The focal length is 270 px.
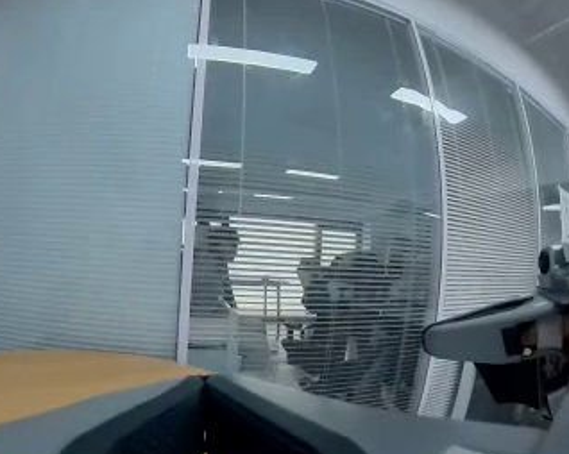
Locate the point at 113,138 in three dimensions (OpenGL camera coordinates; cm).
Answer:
(-56.4, 32.1, -77.8)

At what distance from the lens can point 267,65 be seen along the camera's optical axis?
1.02 m

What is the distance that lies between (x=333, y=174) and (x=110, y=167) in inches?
32.12

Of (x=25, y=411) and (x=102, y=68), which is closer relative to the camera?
(x=25, y=411)

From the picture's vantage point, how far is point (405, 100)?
4.146 feet

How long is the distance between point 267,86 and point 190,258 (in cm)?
71.8

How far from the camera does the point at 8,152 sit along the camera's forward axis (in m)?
0.62

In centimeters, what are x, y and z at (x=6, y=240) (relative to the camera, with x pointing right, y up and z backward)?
(-92.4, -3.0, -59.9)

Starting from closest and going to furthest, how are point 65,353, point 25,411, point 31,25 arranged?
point 25,411
point 65,353
point 31,25

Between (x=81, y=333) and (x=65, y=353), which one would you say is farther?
(x=81, y=333)

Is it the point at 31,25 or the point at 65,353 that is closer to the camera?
the point at 65,353

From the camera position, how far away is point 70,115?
72.5cm

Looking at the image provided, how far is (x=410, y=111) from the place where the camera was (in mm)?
1266

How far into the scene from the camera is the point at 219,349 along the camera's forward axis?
845mm

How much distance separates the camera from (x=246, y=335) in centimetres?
88.4

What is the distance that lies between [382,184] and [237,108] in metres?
0.65

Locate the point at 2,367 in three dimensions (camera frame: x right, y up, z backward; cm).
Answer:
(-68.4, -36.0, -38.1)

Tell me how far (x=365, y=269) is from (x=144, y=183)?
882 mm

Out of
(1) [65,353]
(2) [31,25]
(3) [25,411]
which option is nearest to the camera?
(3) [25,411]

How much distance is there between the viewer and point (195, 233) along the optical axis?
85.1 cm

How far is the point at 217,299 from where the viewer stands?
0.86m

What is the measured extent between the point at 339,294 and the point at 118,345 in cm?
81.2

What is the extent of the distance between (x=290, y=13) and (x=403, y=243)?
3.693 feet
